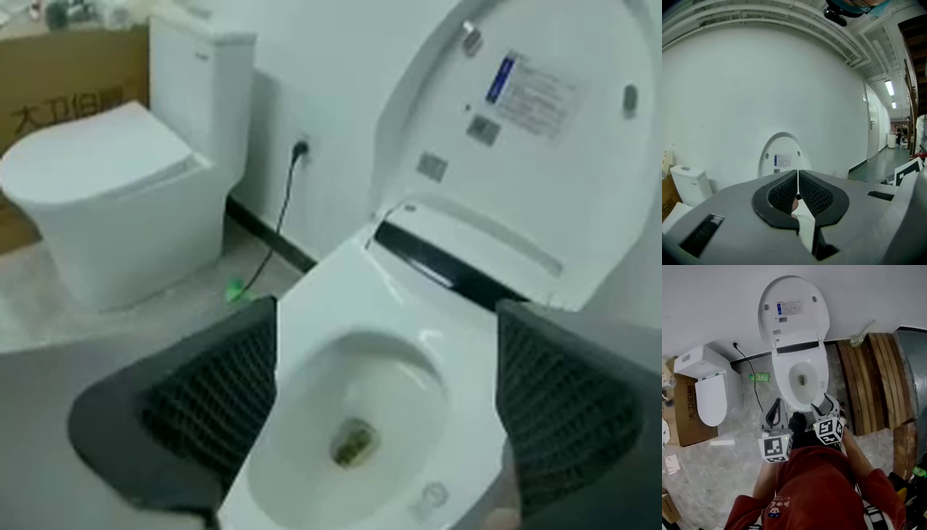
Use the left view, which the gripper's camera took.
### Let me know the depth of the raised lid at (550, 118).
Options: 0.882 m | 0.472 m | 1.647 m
0.472 m

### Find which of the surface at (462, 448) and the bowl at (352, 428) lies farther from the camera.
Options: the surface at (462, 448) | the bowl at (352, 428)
the bowl at (352, 428)

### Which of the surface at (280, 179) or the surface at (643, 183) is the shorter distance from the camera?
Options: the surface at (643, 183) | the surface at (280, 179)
the surface at (643, 183)

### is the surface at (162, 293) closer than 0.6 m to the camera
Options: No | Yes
No

